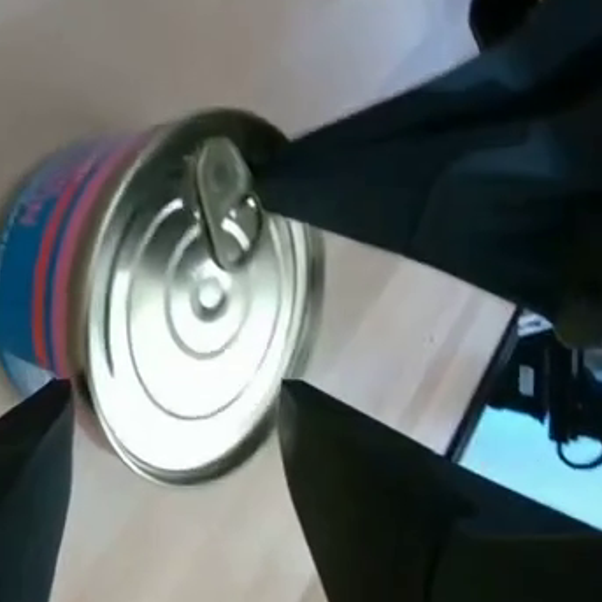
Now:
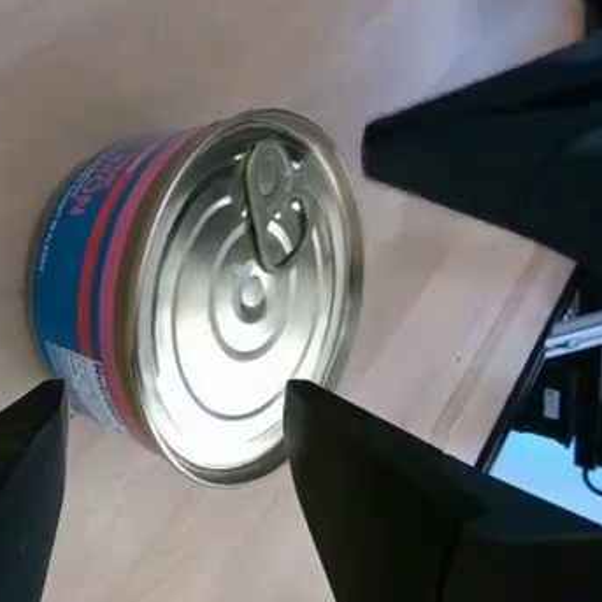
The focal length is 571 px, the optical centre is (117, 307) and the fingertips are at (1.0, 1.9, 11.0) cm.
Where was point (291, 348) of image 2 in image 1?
[253, 344]
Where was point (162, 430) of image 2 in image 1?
[119, 436]
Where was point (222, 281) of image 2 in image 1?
[177, 284]
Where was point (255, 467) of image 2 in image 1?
[217, 467]
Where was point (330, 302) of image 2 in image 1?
[292, 296]
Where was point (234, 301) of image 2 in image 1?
[191, 303]
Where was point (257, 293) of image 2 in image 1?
[215, 294]
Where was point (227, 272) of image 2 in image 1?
[182, 275]
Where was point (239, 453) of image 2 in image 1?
[200, 454]
